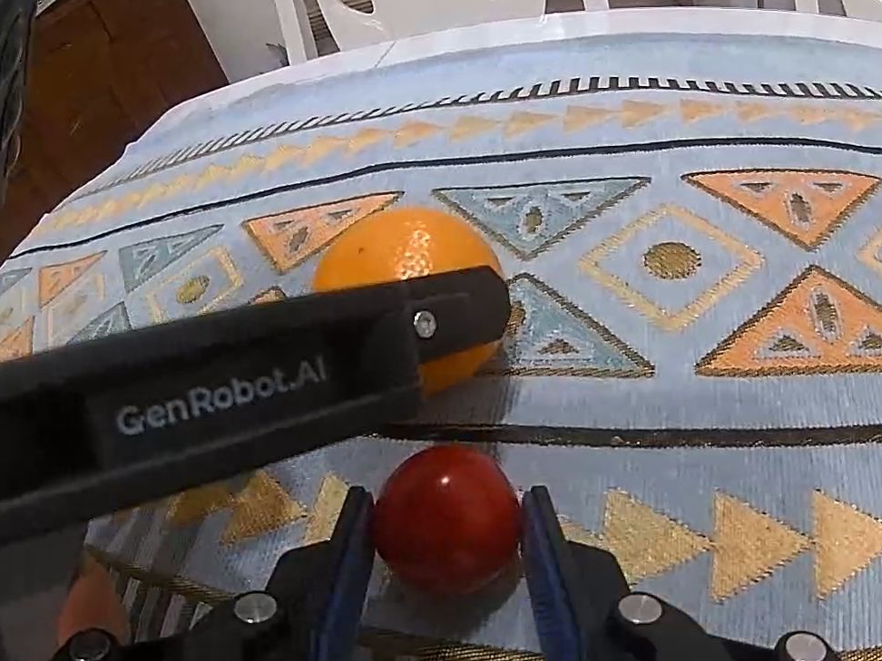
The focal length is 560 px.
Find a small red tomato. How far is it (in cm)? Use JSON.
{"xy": [445, 513], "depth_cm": 10.7}
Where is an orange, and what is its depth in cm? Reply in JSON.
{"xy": [396, 243], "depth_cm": 14.6}
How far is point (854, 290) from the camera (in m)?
0.143
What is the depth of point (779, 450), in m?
0.125
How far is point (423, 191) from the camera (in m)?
0.228
